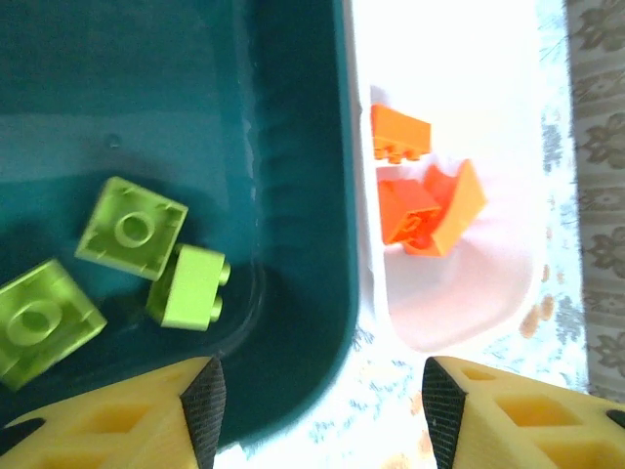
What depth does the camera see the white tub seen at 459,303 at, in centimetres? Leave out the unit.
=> 26.8
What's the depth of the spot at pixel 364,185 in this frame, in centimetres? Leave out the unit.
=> 16.8
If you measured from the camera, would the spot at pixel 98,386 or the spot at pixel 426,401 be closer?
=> spot at pixel 426,401
